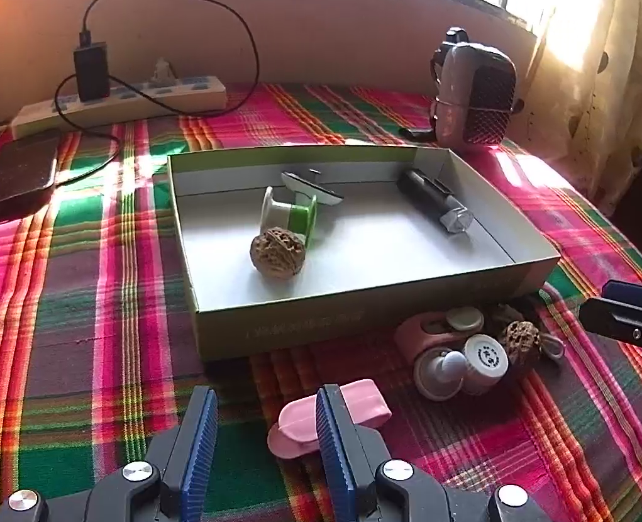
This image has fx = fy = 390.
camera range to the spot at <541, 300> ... 9.9 in
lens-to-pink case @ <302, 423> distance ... 5.2 in
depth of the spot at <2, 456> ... 4.3 in
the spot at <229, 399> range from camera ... 6.2 in
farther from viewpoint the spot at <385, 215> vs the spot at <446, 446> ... the spot at <385, 215>
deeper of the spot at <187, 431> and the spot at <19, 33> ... the spot at <19, 33>
